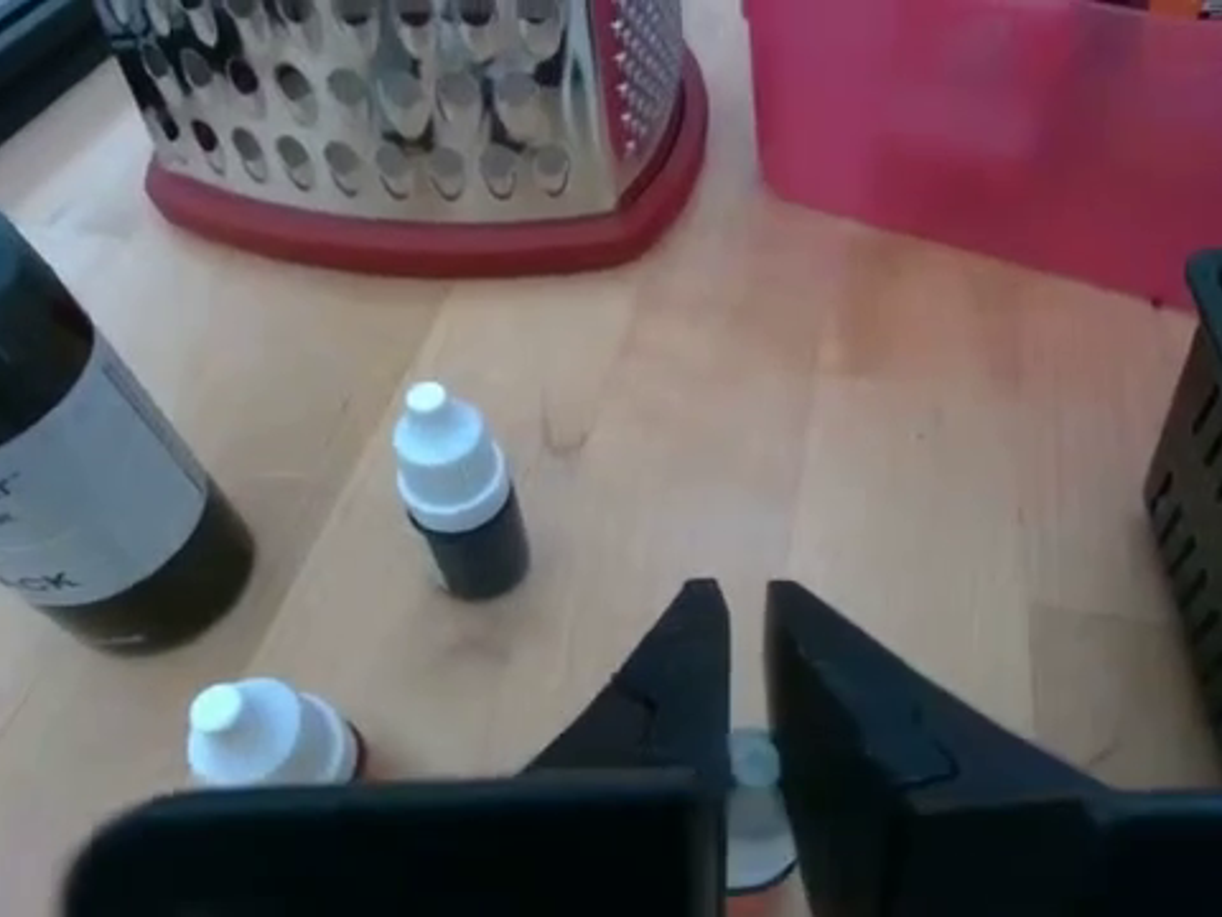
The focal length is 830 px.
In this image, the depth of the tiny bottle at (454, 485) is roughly 5.2 inches.
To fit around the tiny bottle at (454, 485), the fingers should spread 0.7 inches.
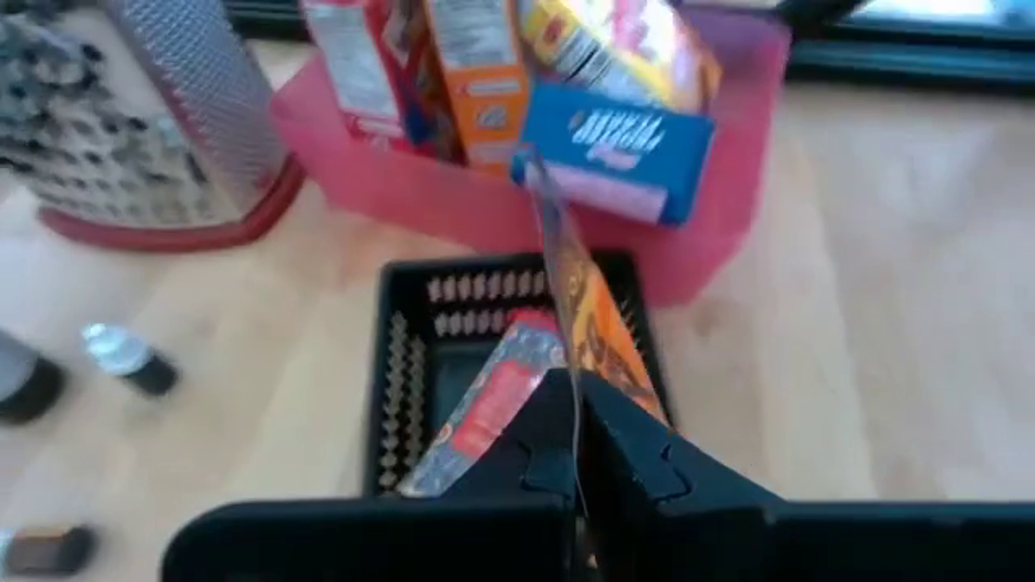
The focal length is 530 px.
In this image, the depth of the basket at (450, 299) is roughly 9.5 inches.
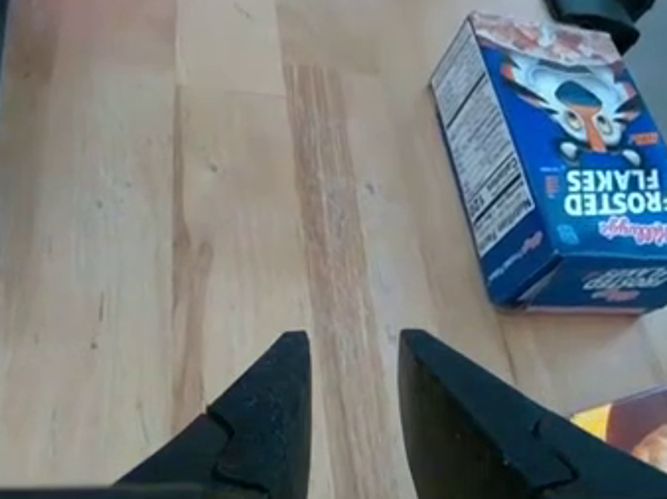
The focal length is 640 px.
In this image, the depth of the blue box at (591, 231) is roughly 8.5 inches.
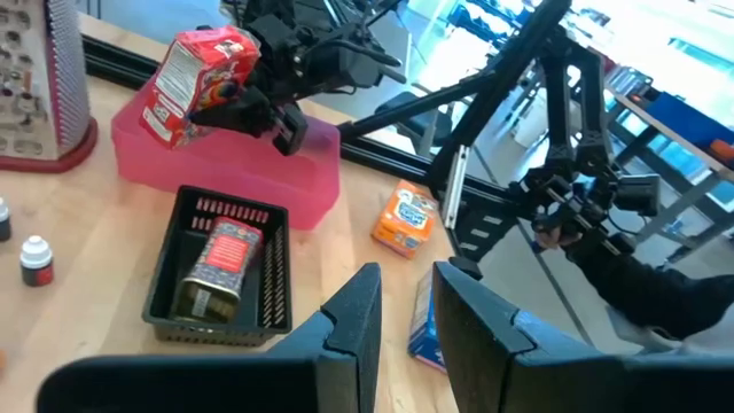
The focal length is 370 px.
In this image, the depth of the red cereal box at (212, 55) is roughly 12.9 inches.
